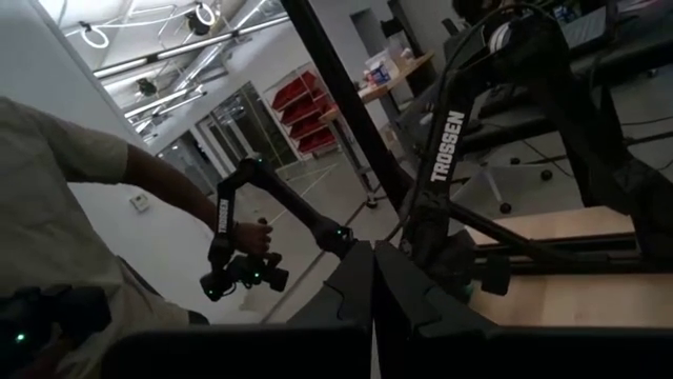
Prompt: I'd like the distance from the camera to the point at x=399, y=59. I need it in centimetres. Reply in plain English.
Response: Along the camera's viewing axis, the point at x=399, y=59 is 295.8 centimetres out.

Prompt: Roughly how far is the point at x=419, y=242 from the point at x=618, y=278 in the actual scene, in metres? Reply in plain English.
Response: The segment joining the point at x=419, y=242 and the point at x=618, y=278 has a length of 0.328 metres.

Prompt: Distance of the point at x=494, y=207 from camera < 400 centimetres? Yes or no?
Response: Yes.

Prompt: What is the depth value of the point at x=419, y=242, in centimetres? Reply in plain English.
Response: The point at x=419, y=242 appears at a camera distance of 45.2 centimetres.

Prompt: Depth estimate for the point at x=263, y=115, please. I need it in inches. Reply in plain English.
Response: The estimated depth of the point at x=263, y=115 from the camera is 224.0 inches.

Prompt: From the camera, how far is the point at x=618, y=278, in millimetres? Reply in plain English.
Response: The camera sees the point at x=618, y=278 at a depth of 508 millimetres.

